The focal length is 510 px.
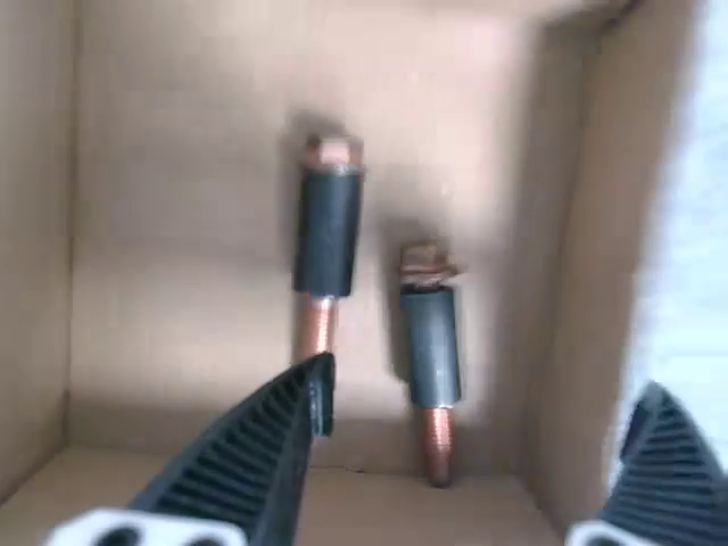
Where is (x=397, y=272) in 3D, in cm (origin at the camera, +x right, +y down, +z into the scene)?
(0.6, 0.0, 16.4)

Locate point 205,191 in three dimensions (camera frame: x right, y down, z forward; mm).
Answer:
(-53, -25, 158)

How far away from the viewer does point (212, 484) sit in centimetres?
8.5

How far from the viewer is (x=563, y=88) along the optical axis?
16.0cm

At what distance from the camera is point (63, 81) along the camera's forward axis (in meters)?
0.151

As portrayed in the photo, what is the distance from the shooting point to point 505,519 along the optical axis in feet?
0.512

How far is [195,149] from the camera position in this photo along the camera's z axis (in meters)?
0.156

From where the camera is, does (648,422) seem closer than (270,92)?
Yes

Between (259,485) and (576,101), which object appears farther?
(576,101)

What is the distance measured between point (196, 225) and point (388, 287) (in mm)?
63

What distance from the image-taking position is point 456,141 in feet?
0.518

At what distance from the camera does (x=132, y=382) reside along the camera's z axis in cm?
16.6

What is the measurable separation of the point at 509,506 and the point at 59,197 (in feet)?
0.549

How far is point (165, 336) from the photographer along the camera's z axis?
165 mm

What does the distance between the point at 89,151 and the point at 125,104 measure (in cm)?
1.8

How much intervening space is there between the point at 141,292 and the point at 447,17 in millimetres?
126

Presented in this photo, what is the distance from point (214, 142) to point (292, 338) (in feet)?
0.215

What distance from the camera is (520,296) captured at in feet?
0.548

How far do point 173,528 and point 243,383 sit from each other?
0.098 metres

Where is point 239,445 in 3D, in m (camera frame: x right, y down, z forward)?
(-0.025, 0.031, 0.094)
